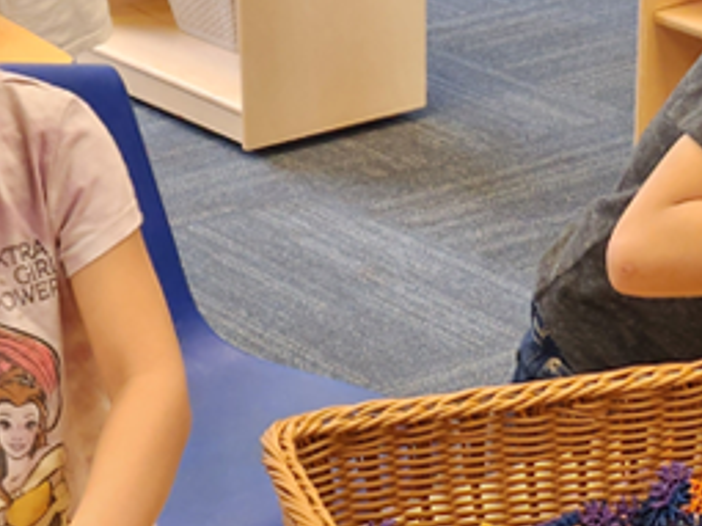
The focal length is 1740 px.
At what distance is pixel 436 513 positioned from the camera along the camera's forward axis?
1125 millimetres

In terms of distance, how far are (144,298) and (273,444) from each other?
0.74 ft

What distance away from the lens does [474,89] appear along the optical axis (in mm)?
3929

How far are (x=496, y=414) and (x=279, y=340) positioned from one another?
5.86 feet

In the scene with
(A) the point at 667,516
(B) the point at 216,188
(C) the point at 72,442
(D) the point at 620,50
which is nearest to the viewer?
(A) the point at 667,516

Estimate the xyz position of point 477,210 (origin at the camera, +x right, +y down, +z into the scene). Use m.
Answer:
(0.24, -0.10, 3.35)

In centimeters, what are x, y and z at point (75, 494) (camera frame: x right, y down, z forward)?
(-20, 17, 128)

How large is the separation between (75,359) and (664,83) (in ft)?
6.95

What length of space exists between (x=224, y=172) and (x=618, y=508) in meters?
2.48

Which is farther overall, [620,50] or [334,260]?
[620,50]

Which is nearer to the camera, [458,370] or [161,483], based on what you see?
[161,483]

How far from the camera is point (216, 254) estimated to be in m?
3.19

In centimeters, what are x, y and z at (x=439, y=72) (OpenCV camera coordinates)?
(20, -43, 402)

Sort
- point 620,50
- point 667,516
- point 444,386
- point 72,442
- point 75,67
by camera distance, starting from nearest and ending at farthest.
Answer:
point 667,516 < point 72,442 < point 75,67 < point 444,386 < point 620,50

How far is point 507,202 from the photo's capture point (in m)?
3.37

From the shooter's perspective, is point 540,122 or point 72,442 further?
point 540,122

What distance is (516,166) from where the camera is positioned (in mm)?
3534

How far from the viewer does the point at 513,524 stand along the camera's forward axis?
114cm

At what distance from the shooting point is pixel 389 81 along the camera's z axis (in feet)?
12.2

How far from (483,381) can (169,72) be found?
1.32m

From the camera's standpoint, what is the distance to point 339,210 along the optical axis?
11.0 ft

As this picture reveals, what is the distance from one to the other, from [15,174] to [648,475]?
47 cm

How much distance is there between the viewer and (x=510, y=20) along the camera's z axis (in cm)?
432
